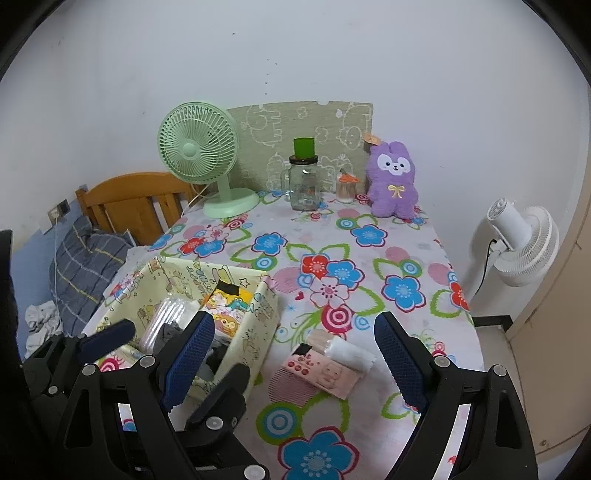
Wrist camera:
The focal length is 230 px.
Prompt: Next: the white roll at pixel (349, 355) or the spot at (266, 182), which is closer to the camera?
[A] the spot at (266, 182)
[B] the white roll at pixel (349, 355)
Response: B

Prompt: How far away does the green desk fan at pixel (200, 155) sit from the point where this was shot?
[A] 29.6 centimeters
[B] 45.3 centimeters
Response: B

Prompt: Which of the wooden headboard at pixel (137, 203) and the small jar at pixel (347, 187) is the camera farther from?
[A] the small jar
[B] the wooden headboard
Response: B

Prompt: Quick one: depth of the pale yellow fabric box at pixel (264, 321)?
[A] 40.0 centimeters
[B] 25.4 centimeters
Response: B

Prompt: How far from the purple plush rabbit at pixel (393, 181) is the pink tissue pack at pixel (320, 373)?
[A] 219.4 centimeters
[B] 101.5 centimeters
[C] 47.0 centimeters
[D] 21.7 centimeters
Response: C

Prompt: From the camera, how far is the pink tissue pack at pixel (320, 373)?
[A] 24.8 centimeters
[B] 6.6 centimeters
[C] 48.0 centimeters
[D] 12.8 centimeters
Response: A

